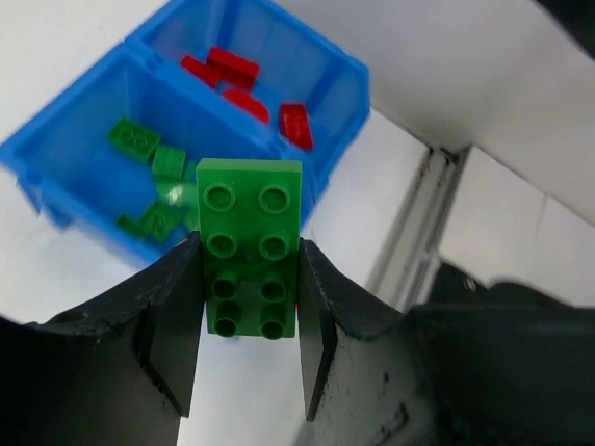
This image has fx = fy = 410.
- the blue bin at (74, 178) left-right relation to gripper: left
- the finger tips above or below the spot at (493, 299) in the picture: above
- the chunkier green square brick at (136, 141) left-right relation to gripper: left
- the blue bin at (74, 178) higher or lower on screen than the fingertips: higher
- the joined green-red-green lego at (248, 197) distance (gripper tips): 34mm
